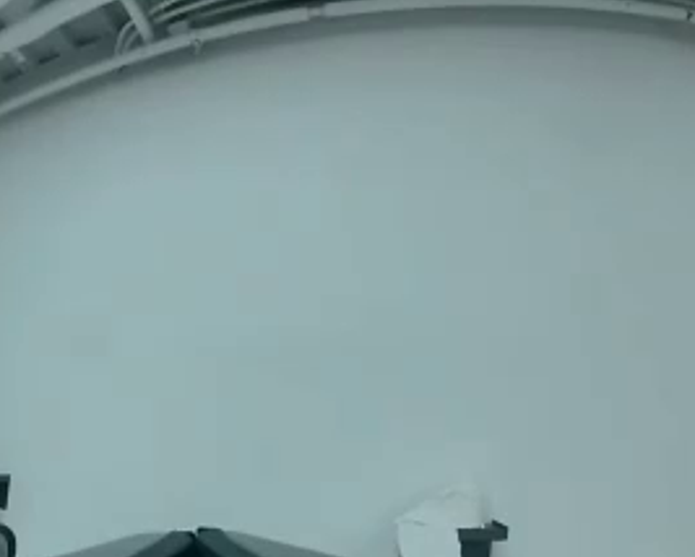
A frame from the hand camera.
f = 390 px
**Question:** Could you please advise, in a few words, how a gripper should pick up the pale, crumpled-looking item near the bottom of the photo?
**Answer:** Gently pinch an exposed edge.

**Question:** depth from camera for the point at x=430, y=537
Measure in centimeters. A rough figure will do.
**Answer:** Roughly 60 cm.

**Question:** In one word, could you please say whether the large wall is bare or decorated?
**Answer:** Bare

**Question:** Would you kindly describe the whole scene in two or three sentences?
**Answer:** A large, plain, pale wall fills most of the view, and the whole image has a cool blue-green tint. Pipes or conduits run along the top, with some ceiling structure at the upper left. Along the bottom edge there are dark parts, likely belonging to the gripper, and a pale, irregularly shaped item.

